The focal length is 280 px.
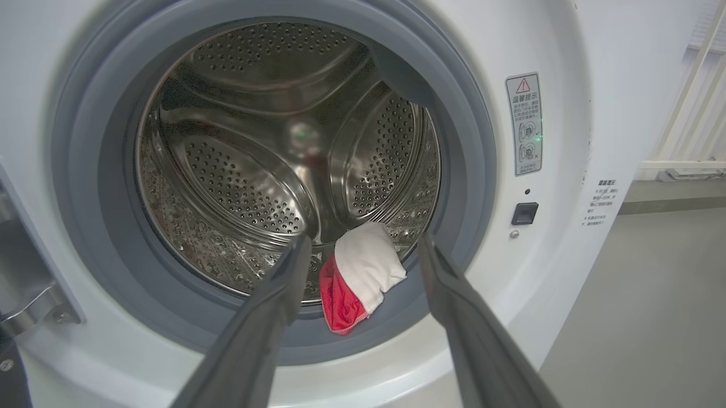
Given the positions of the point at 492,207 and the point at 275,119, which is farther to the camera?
the point at 275,119

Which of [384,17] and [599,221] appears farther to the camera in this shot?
[599,221]

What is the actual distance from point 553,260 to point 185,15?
33.9 centimetres

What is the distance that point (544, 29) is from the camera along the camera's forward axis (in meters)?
0.177

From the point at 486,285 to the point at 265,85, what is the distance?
0.413 m

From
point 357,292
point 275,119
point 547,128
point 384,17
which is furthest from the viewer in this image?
point 275,119

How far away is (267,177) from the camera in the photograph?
510 mm

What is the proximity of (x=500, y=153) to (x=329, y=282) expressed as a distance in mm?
243

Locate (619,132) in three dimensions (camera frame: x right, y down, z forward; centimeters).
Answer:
(20.3, -5.1, 20.9)

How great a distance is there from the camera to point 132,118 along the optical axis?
0.620 ft

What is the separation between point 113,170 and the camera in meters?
0.184

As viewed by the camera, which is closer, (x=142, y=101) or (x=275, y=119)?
(x=142, y=101)

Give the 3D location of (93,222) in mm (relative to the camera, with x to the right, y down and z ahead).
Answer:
(-181, 17, 176)

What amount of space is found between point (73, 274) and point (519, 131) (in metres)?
0.349

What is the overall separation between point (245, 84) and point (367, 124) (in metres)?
0.208

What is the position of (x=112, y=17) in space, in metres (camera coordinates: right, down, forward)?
(-0.129, -0.093, 0.132)

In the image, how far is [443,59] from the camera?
0.176 metres

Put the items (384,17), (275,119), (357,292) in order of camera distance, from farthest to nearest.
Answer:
(275,119), (357,292), (384,17)

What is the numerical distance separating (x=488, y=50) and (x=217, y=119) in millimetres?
414

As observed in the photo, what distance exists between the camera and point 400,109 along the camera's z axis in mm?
492

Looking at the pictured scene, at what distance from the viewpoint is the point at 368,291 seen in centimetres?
30.6

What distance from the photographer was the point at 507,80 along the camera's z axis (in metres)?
0.192

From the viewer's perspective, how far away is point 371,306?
0.299 metres
